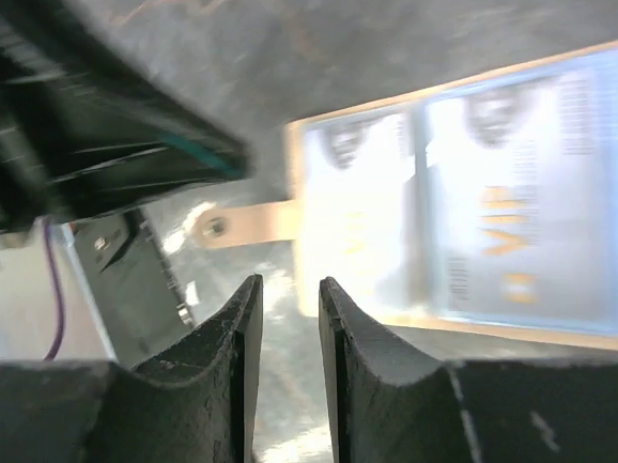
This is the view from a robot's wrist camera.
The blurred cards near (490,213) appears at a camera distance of 172 mm.
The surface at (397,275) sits 198 mm from the camera.
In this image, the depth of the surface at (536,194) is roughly 161 mm.
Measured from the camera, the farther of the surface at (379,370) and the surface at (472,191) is the surface at (472,191).
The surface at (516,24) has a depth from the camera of 159 mm.
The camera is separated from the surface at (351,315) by 104 mm.
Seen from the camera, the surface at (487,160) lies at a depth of 170 mm.
